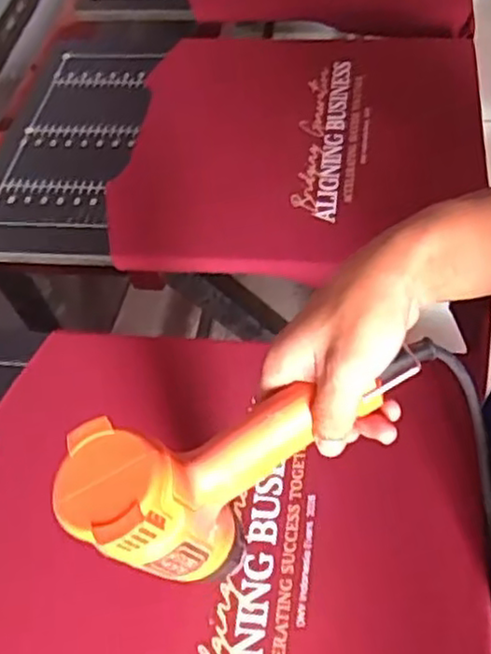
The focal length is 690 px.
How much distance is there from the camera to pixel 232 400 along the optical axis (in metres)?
0.67

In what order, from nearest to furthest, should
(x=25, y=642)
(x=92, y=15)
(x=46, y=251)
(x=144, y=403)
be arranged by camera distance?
(x=25, y=642) < (x=144, y=403) < (x=46, y=251) < (x=92, y=15)

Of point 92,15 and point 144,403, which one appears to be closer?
point 144,403

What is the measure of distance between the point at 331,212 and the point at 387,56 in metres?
0.32

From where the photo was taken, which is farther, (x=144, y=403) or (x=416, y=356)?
(x=144, y=403)

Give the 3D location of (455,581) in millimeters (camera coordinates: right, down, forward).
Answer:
(165, 197, 546)

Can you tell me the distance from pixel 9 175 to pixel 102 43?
1.088 feet

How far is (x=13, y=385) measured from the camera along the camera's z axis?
2.224 ft

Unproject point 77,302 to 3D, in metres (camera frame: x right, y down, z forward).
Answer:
(-0.418, -0.068, 1.794)

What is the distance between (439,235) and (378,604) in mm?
309

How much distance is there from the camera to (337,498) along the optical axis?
0.58m

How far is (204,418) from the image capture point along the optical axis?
2.191ft

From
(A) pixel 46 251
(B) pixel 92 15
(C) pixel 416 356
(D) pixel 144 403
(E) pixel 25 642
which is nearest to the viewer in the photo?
(C) pixel 416 356

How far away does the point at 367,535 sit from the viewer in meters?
0.56

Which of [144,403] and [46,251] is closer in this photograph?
[144,403]

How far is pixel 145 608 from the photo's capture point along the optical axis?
0.56m

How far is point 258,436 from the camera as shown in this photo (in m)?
0.40

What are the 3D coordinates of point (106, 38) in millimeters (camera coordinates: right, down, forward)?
(-215, -455, 1077)

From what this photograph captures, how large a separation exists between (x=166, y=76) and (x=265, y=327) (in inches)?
14.98

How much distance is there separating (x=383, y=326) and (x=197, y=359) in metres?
0.34

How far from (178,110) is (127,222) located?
199 millimetres

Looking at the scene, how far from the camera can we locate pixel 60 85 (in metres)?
0.95

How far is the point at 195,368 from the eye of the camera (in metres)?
0.68
